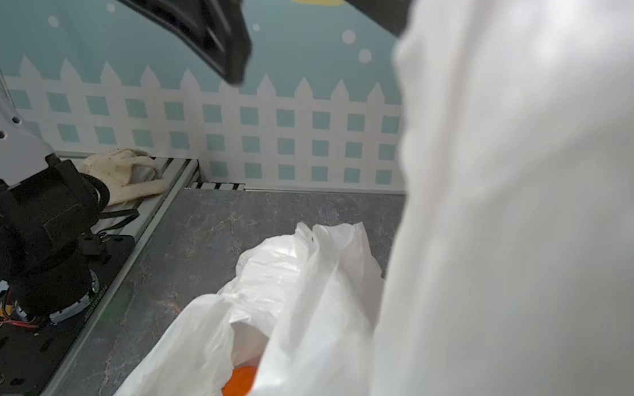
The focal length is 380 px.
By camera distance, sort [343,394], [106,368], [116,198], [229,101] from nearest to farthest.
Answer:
[343,394] < [106,368] < [116,198] < [229,101]

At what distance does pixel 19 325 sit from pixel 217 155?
36.2cm

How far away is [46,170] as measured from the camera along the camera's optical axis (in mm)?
375

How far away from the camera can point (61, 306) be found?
0.424 m

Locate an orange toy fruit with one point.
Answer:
[237,386]

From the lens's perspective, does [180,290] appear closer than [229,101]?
Yes

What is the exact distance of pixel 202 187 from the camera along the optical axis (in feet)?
2.242

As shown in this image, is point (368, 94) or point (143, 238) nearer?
point (143, 238)

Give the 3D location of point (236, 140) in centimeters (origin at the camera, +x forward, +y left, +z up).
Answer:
(69.0, 13.5, 9.6)

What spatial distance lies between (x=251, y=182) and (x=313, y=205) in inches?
6.89

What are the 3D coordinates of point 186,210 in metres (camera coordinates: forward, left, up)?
(0.594, 0.187, -0.016)

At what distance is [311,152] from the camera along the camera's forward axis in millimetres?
693

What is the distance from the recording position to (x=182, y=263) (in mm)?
507

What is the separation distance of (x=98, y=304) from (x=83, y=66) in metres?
0.375

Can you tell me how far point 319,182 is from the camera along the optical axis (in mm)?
724

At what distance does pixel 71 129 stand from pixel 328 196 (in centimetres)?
44.7

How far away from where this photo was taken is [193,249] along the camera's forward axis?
1.732 feet

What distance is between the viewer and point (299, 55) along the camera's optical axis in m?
0.608
